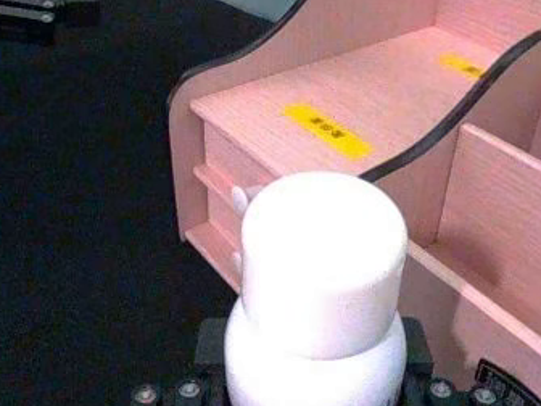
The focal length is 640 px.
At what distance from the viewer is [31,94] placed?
18.52 inches

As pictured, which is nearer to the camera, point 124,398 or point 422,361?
point 422,361

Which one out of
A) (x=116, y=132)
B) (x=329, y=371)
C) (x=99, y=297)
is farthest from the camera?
(x=116, y=132)

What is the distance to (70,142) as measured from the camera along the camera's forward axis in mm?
420

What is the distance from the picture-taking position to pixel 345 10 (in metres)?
0.33

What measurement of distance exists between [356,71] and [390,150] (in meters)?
0.07

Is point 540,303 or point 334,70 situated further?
point 334,70

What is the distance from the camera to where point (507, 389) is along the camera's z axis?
192mm

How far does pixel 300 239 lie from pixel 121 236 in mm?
242

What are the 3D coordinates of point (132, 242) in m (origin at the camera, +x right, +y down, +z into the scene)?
(-0.074, 0.021, 0.346)

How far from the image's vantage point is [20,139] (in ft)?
1.39

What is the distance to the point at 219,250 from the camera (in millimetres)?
331

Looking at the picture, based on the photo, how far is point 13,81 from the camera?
1.594ft

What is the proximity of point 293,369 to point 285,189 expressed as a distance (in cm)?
3.6

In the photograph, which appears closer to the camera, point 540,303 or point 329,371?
point 329,371

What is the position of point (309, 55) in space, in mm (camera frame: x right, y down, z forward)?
(21, -78, 329)

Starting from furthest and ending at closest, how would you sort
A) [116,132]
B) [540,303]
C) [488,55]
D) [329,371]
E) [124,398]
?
[116,132] → [488,55] → [124,398] → [540,303] → [329,371]

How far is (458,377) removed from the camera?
210mm

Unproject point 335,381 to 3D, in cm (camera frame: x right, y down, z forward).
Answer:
(1.3, 3.5, 13.1)

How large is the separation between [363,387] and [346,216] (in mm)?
35

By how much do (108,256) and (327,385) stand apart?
227mm

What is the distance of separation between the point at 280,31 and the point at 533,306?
0.17 meters

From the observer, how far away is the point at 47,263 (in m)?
0.33
